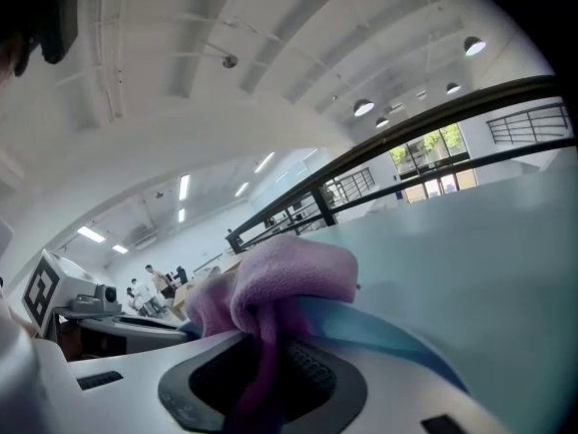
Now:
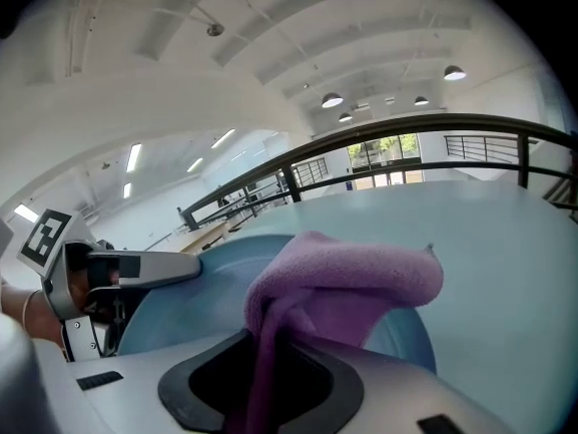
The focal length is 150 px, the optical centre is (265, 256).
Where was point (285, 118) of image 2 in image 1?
[322, 134]
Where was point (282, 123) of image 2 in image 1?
[320, 139]
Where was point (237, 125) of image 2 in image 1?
[275, 148]
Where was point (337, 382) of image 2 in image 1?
on the gripper
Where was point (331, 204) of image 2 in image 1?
[357, 232]
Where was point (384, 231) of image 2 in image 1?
[405, 280]
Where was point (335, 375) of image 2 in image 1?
on the gripper
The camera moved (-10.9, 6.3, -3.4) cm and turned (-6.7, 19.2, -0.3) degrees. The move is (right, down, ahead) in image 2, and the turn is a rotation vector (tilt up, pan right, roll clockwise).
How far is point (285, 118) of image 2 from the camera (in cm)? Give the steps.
Match in image 1: (322, 134)
Lens distortion: too large to triangulate
Depth by eye ≈ 359.9 cm
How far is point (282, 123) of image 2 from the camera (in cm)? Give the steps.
Match in image 1: (320, 139)
Lens distortion: too large to triangulate
Depth by eye ≈ 359.8 cm
